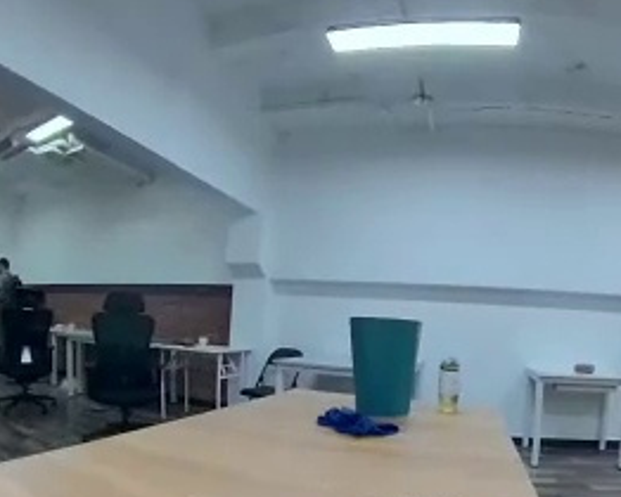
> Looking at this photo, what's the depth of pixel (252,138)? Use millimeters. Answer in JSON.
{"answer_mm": 3694}
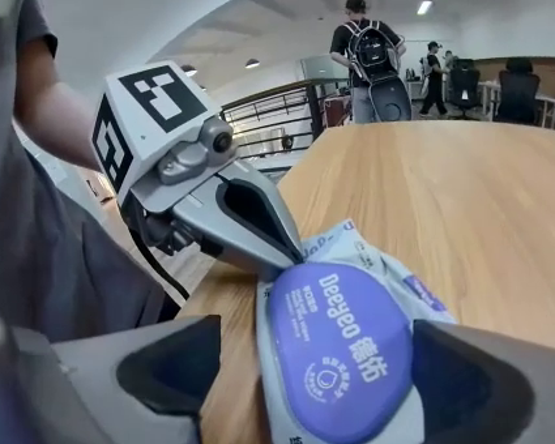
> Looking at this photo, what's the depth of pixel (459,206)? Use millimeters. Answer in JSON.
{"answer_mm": 160}
